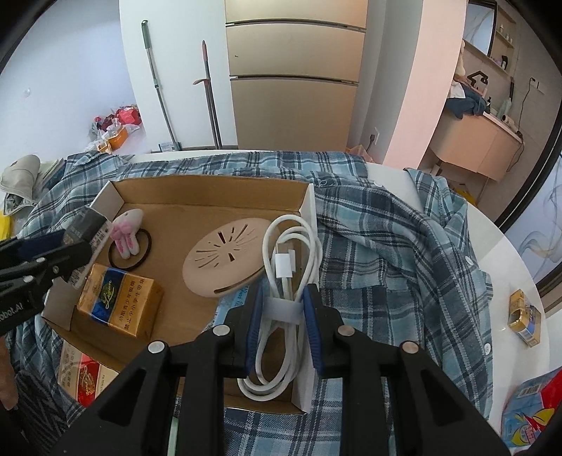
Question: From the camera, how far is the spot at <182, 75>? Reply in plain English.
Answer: 40.9 in, roughly.

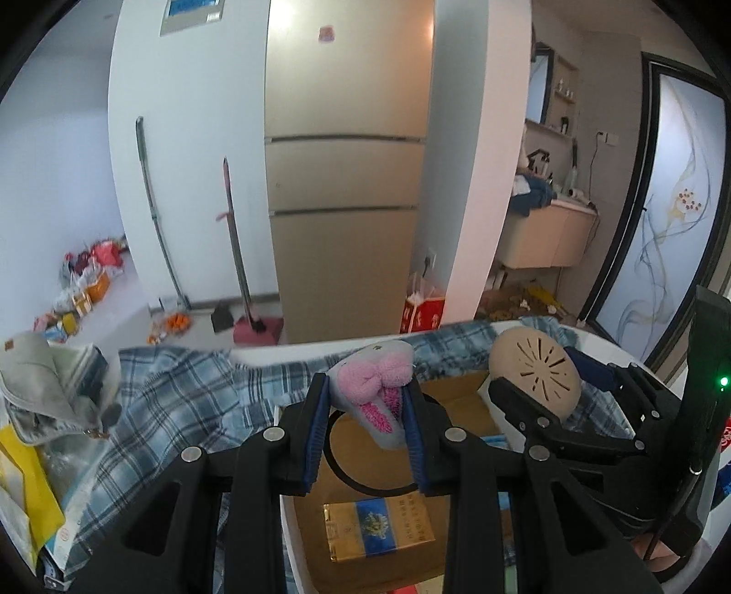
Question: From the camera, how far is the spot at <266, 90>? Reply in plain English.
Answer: 23.5 in, roughly.

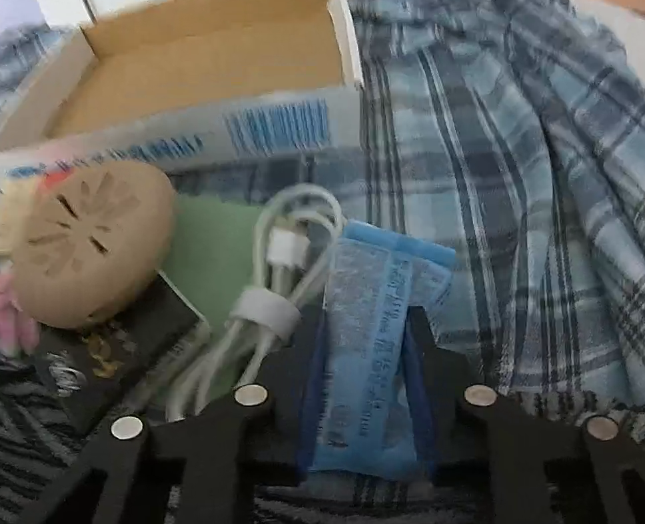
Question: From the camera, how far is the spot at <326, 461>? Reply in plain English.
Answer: 4.2 in, roughly.

